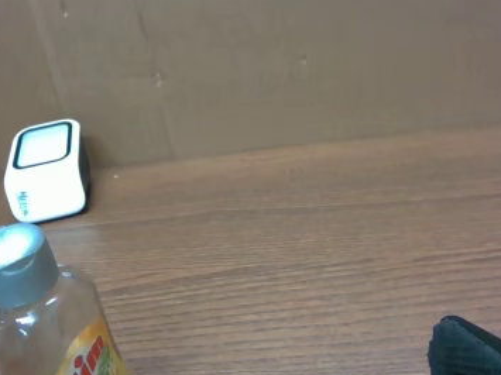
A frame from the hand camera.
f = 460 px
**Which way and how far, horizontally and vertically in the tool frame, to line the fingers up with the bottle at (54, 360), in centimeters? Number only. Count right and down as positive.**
-7, 9

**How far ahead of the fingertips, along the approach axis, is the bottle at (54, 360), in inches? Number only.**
3

